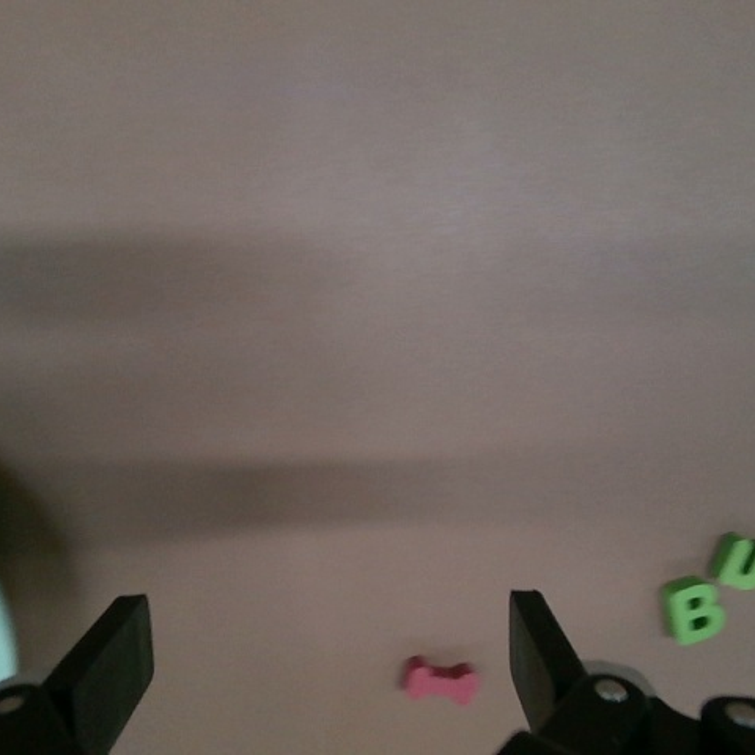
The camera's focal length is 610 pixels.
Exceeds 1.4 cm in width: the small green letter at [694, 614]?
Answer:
Yep
